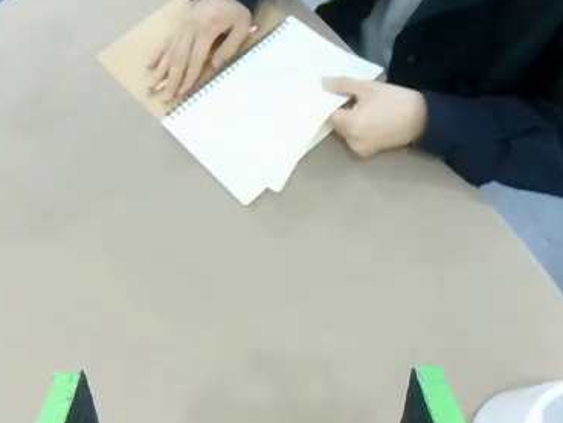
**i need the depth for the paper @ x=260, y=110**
Looks like 0.622m.

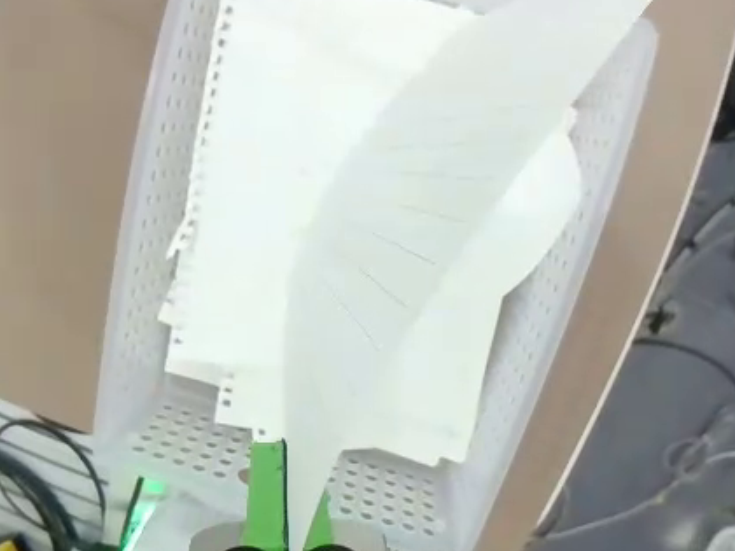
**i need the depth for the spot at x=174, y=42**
Looks like 0.265m.

